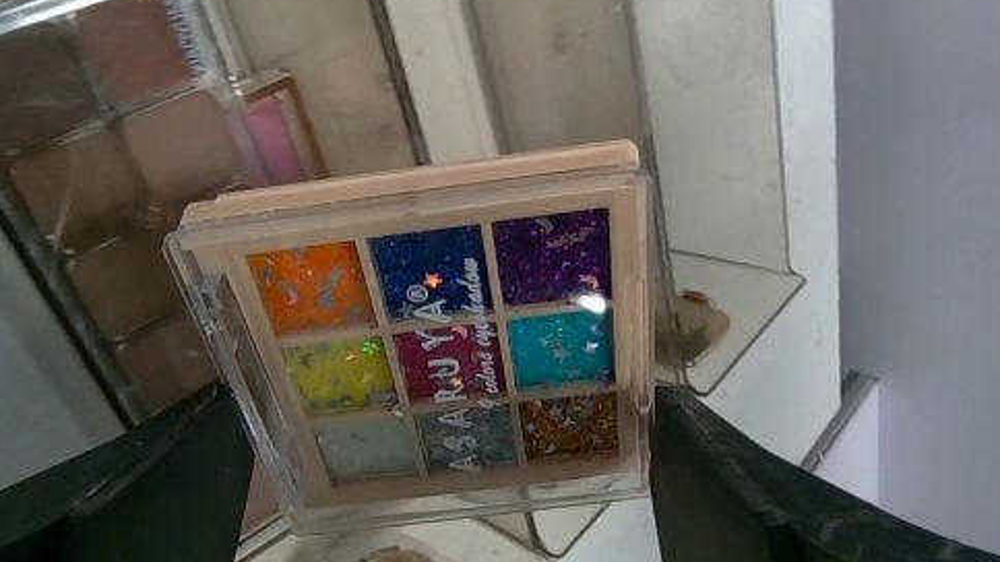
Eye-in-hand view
Looking at the picture, what's the actual width of the pink eyeshadow palette @ (x=428, y=335) (m)? Answer: Roughly 0.070 meters
What is the depth value of the pink eyeshadow palette @ (x=428, y=335) (m)? Answer: Roughly 0.132 meters
